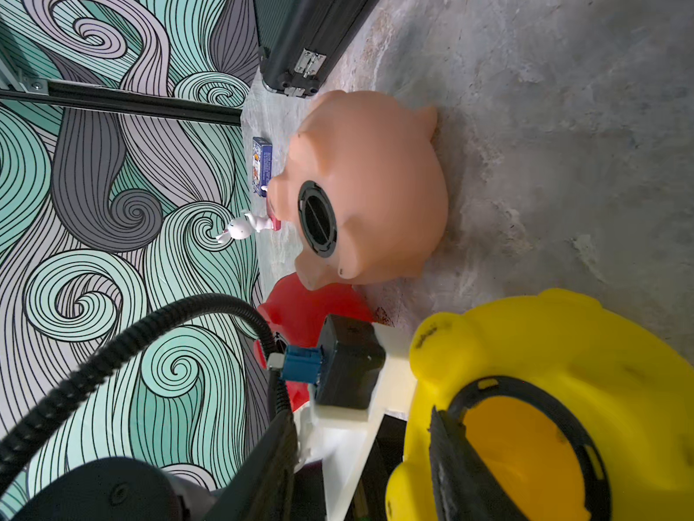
[request] Find the distance between the surface at (x=206, y=437) and the camera.
a: 155.7 centimeters b: 70.1 centimeters c: 104.5 centimeters d: 47.0 centimeters
[reply] b
[request] Compute the depth of the surface at (x=58, y=300) in camera coordinates.
a: 18.8 centimeters b: 10.6 centimeters c: 58.5 centimeters d: 33.1 centimeters
[reply] c
[request] Check whether the distance from the camera to the surface at (x=307, y=268) is below 50 centimeters.
a: Yes b: No
[reply] a
[request] Say which is nearer to the lens: the surface at (x=318, y=73) or the surface at (x=126, y=301).
a: the surface at (x=126, y=301) b: the surface at (x=318, y=73)
[reply] b
[request] Check: the surface at (x=496, y=282) nearer than 30 centimeters to camera?
a: Yes b: No
[reply] a
[request] what's the real distance the surface at (x=307, y=268) to the surface at (x=85, y=275)
a: 45.5 centimeters b: 133.1 centimeters c: 93.1 centimeters d: 65.0 centimeters
[reply] d
